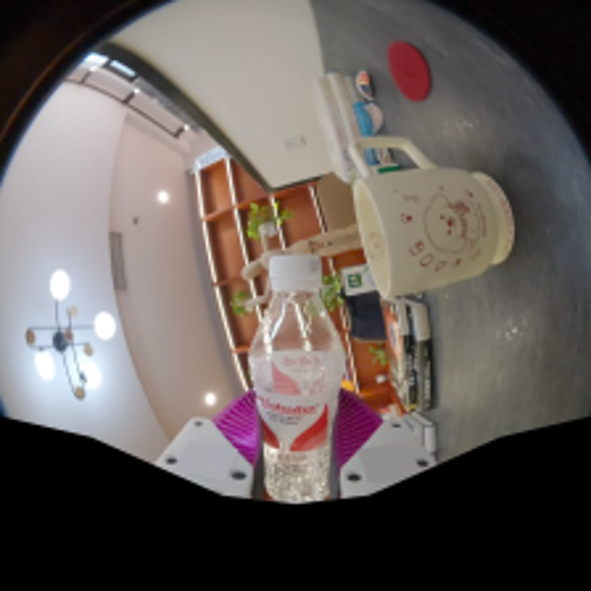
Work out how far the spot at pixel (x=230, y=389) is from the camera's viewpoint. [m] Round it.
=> 2.6
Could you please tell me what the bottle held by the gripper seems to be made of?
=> Clear plastic
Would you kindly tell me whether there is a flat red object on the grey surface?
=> Yes, there is
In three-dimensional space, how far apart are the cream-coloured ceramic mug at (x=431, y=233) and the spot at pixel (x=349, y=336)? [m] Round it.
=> 2.5
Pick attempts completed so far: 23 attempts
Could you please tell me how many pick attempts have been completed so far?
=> 23 attempts
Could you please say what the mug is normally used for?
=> Drinking beverages
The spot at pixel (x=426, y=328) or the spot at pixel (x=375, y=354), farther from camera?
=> spot at pixel (x=375, y=354)
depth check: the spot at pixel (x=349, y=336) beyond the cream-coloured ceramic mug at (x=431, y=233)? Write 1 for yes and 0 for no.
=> 1
